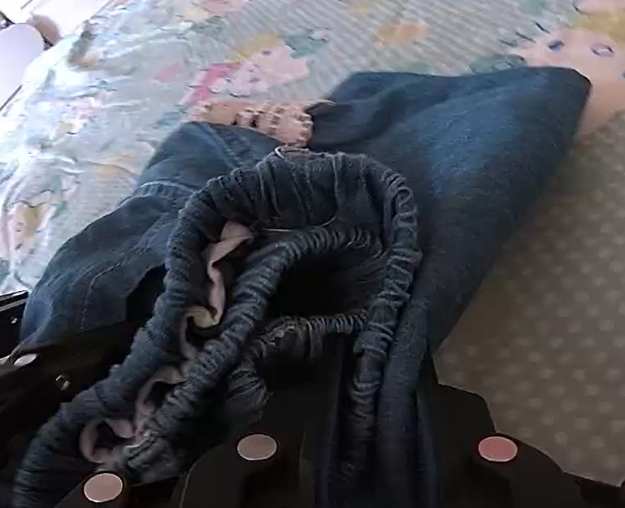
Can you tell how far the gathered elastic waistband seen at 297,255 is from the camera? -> 0.122 metres.
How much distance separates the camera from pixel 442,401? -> 0.093 metres.
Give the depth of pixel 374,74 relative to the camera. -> 0.215 metres.
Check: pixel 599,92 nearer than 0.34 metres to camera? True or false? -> True.
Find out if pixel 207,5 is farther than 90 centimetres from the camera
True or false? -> False.
